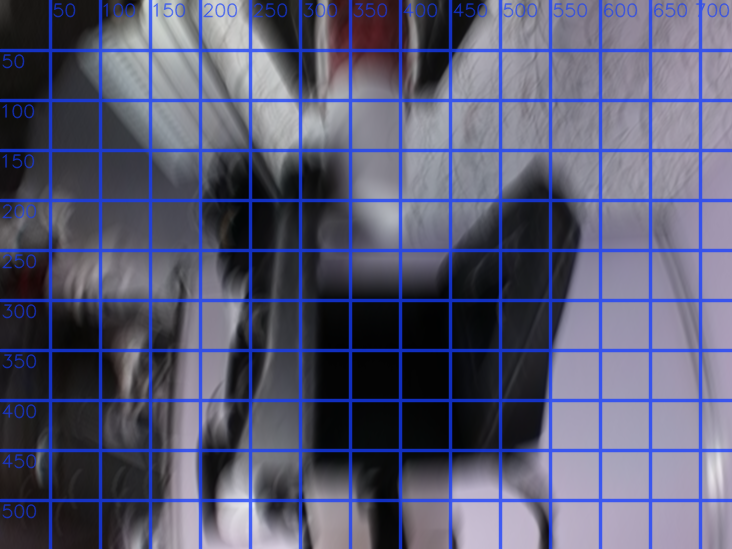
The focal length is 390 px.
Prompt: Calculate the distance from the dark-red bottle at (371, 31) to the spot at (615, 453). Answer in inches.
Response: Somewhere around 28.8 inches.

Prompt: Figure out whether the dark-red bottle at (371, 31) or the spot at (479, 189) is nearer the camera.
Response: Closer: the dark-red bottle at (371, 31)

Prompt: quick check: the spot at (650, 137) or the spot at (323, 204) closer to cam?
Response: The spot at (323, 204) is in front.

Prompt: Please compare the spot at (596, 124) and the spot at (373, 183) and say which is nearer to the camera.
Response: Looks like the spot at (373, 183).

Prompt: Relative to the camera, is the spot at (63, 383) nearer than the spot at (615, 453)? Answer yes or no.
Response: No

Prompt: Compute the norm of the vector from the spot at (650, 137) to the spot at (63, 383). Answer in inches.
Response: They're about 206.0 inches apart.

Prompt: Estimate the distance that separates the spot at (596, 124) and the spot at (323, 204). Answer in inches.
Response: Roughly 20.0 inches in a straight line.

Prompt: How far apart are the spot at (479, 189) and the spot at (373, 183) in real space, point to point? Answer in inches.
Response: About 21.5 inches.

